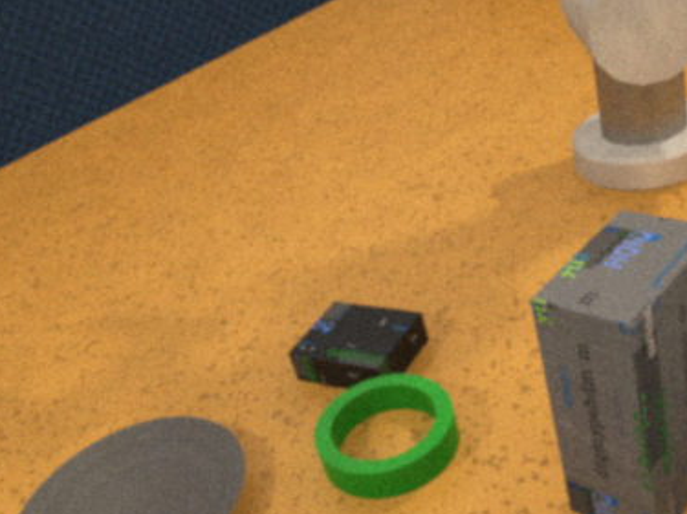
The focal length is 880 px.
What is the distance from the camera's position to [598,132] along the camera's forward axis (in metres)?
0.879

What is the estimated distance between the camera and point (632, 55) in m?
0.768

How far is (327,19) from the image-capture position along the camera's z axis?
1.642 meters

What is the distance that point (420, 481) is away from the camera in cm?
58.2

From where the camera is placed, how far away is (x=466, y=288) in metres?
0.770

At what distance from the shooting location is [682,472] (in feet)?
1.616

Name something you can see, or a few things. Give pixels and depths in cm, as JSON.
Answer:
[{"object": "plate", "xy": [127, 511], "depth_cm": 64.0}, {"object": "box", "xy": [638, 370], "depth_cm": 42.6}]

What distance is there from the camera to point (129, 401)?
76.4cm

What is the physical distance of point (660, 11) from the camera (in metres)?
0.748
